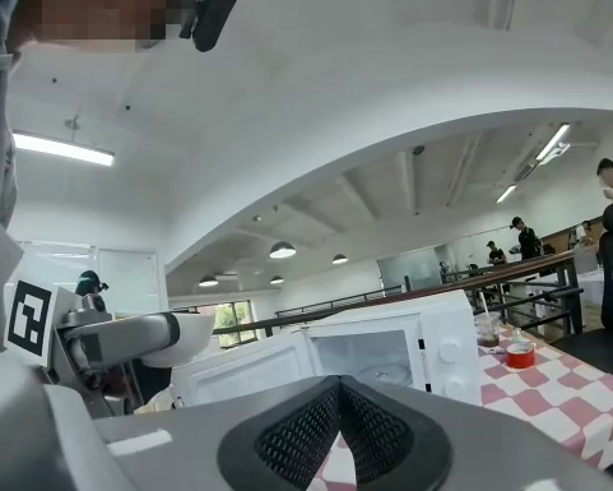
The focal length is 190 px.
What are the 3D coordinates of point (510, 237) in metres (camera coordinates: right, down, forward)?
(5.424, -0.440, 3.516)

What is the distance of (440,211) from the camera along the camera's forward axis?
16.225 ft

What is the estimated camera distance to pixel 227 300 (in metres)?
5.727

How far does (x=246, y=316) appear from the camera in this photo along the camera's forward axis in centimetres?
592.4

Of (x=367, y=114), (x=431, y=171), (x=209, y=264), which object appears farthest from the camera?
(x=209, y=264)

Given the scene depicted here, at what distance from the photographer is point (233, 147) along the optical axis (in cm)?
228.7

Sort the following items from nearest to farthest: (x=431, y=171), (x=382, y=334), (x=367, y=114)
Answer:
(x=382, y=334), (x=367, y=114), (x=431, y=171)

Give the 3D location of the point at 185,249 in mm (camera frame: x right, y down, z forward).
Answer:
(-1702, 14, 2574)

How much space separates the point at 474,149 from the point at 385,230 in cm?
344.1

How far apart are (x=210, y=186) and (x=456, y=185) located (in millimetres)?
5276

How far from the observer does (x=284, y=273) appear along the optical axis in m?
6.575

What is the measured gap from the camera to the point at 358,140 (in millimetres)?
1450

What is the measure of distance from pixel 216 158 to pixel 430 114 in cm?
245.3

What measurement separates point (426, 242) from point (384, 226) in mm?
1415

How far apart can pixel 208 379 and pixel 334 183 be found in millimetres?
4403

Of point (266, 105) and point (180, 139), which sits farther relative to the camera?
point (180, 139)

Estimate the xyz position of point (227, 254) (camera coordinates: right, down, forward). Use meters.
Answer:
(-2.491, 0.239, 6.013)

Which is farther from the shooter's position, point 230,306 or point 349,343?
point 230,306

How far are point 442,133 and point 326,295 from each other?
5260mm

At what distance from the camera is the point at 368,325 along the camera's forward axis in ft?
1.274

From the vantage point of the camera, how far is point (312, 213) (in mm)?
5151

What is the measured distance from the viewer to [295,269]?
6.457 metres

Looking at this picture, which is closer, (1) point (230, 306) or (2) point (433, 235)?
(2) point (433, 235)
